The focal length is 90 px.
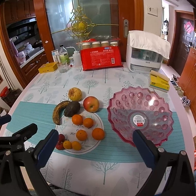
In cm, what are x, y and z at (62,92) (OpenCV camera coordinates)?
(-20.5, -3.1, 50.6)

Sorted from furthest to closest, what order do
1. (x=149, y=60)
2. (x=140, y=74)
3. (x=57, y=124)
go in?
(x=140, y=74), (x=149, y=60), (x=57, y=124)

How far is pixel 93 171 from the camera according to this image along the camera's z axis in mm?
234

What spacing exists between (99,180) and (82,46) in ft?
2.404

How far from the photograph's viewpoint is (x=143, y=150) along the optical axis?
0.078 metres

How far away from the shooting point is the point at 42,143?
74 mm

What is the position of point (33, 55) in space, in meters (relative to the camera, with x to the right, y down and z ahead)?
(-1.217, -0.837, 1.302)

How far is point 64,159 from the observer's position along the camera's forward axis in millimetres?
263

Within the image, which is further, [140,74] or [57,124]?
[140,74]

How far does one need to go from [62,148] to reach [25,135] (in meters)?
0.224

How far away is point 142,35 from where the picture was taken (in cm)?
42.1

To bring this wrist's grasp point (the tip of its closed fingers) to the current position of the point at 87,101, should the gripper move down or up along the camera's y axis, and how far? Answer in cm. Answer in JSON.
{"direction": "up", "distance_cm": 3.0}

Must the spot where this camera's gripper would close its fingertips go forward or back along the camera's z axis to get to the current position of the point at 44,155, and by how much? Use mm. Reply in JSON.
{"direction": "back", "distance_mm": 59}

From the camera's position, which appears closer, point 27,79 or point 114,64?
point 114,64

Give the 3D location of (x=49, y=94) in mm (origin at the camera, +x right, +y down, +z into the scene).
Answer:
(-290, -22, 503)

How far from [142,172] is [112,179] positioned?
107 millimetres

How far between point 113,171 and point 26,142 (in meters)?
0.394

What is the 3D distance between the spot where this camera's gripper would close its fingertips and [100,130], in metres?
0.197

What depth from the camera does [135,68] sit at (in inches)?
23.41

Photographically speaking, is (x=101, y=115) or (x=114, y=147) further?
(x=101, y=115)

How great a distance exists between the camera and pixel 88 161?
0.850 ft

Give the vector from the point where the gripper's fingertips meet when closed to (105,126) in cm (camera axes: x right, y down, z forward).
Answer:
(3.2, 6.8, 22.6)

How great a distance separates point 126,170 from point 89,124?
0.217 meters

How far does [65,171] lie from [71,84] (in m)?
0.473

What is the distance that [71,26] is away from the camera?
58.4cm

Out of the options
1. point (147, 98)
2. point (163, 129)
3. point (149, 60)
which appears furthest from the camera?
point (149, 60)

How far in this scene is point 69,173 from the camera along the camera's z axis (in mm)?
225
